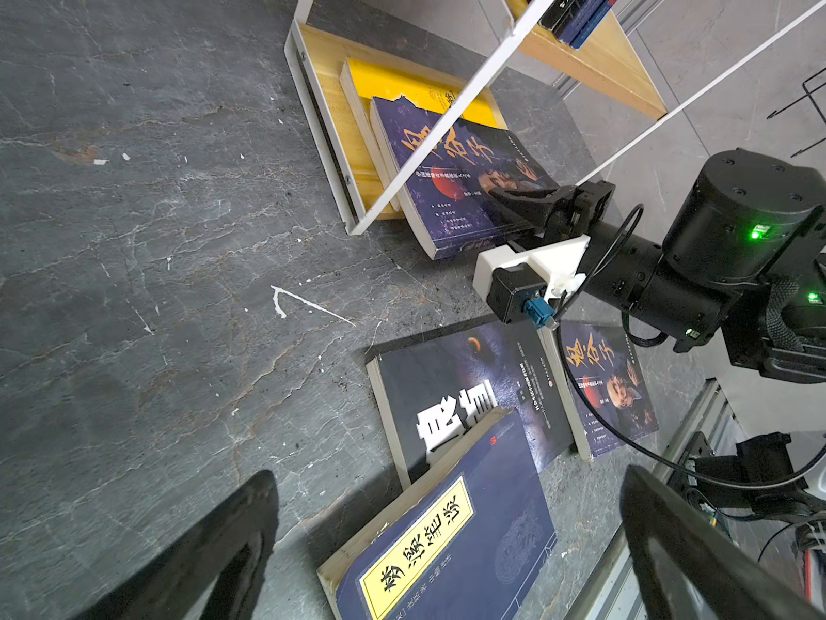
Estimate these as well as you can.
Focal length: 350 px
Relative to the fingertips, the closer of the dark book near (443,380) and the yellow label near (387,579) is the yellow label.
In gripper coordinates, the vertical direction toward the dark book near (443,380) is down.
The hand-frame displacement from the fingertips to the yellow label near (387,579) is 4 cm left, 15 cm down and 5 cm forward.
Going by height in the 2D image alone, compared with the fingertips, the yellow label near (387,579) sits lower.
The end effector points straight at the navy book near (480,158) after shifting 3 cm right and 5 cm up.
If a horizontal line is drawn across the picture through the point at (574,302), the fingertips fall below it.
